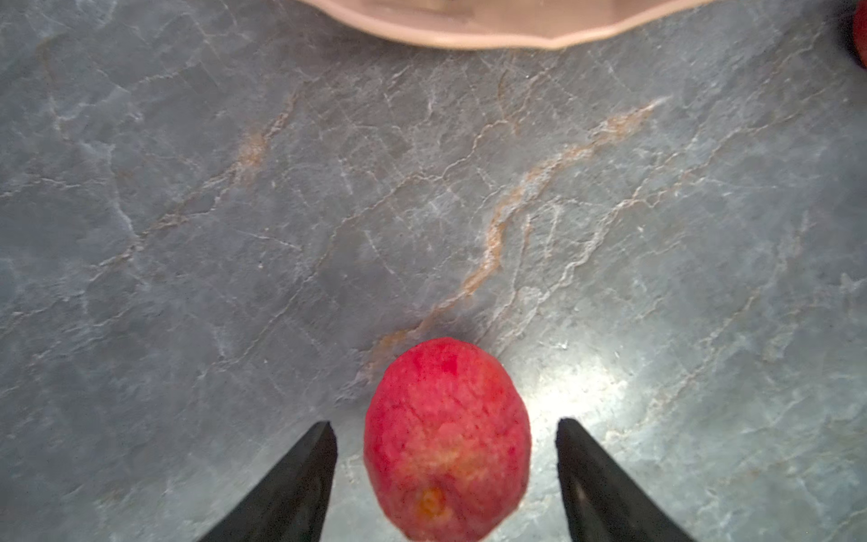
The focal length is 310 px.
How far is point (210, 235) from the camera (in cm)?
13.5
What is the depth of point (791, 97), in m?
0.14
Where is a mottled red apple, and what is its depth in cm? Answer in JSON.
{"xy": [447, 424], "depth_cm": 8.9}
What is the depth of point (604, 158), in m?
0.14
